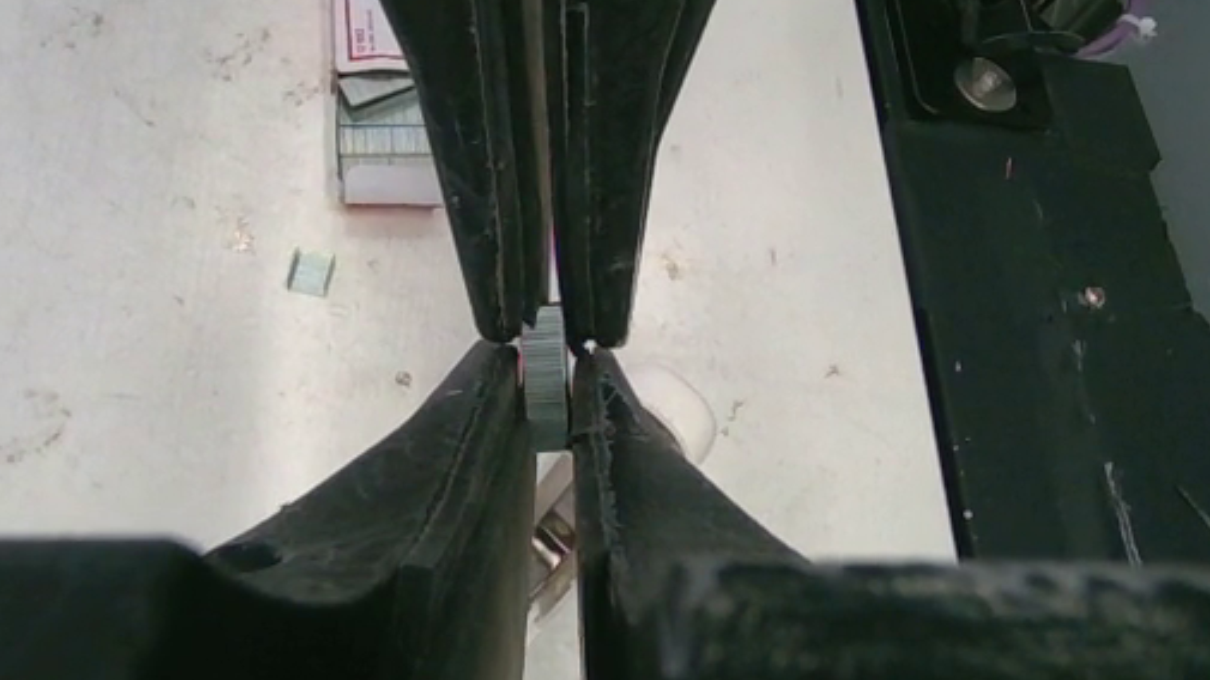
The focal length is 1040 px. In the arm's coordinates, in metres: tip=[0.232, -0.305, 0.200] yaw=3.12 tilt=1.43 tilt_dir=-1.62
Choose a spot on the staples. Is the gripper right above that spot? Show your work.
Staples: pixel (545, 384)
Going straight down, the gripper lands at: (547, 364)
Gap right in the picture ~ -0.003 m
Gap up in the picture ~ -0.010 m
Picture right, in the arm's axes = (cos(yaw), sin(yaw)) = (cos(3.12), sin(3.12)) = (-1.000, 0.022)
Picture up, in the arm's axes = (-sin(yaw), cos(yaw)) = (-0.022, -1.000)
Move = gap right * picture right + gap up * picture up = -0.003 * (-1.000, 0.022) + (-0.010) * (-0.022, -1.000) = (0.003, 0.010) m
New position = tip + move = (0.232, -0.305) + (0.003, 0.010) = (0.235, -0.295) m
Length of the move = sqrt(0.003**2 + 0.010**2) = 0.010 m
Lined up (within 0.02 m)? 0.010 < 0.02, so yes
